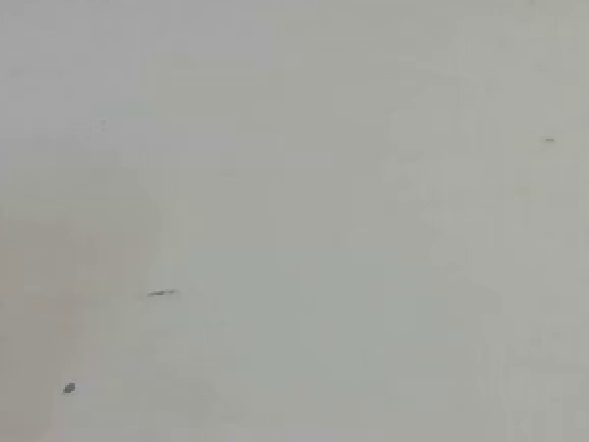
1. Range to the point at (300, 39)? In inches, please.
Depth: 19.7in.
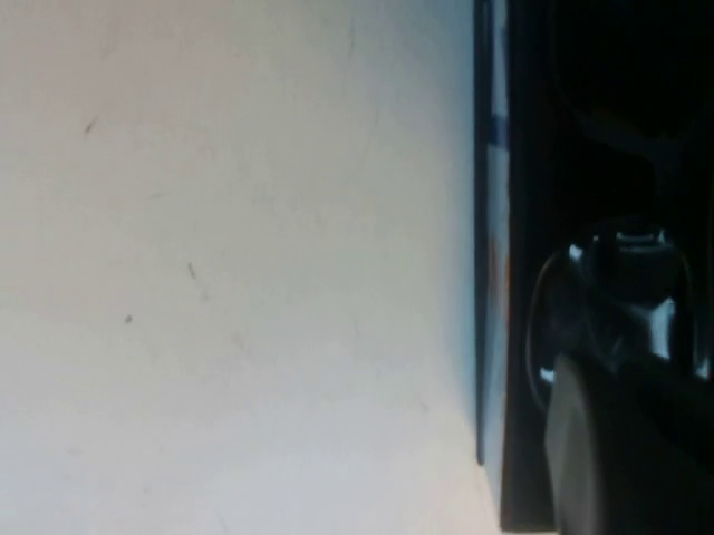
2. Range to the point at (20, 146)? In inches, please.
Depth: 7.5in.
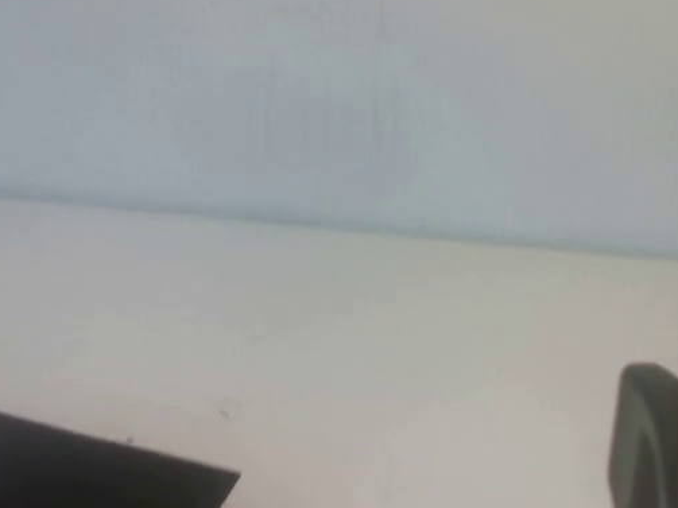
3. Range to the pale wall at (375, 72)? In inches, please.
Depth: 27.3in.
